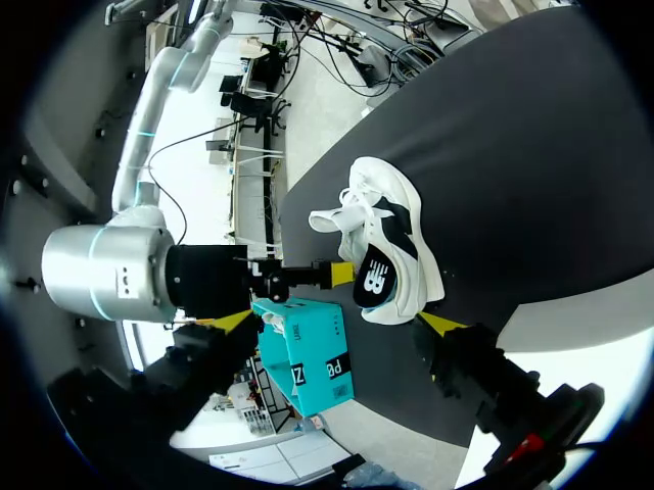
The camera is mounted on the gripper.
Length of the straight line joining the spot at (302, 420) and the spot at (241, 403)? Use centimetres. approximately 93.9 cm
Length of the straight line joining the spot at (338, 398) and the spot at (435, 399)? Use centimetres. approximately 28.2 cm
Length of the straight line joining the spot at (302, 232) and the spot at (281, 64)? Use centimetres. approximately 445.6 cm
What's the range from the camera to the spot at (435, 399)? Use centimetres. approximately 27.7 cm
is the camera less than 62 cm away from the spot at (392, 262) yes
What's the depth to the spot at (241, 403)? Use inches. approximately 89.8 in
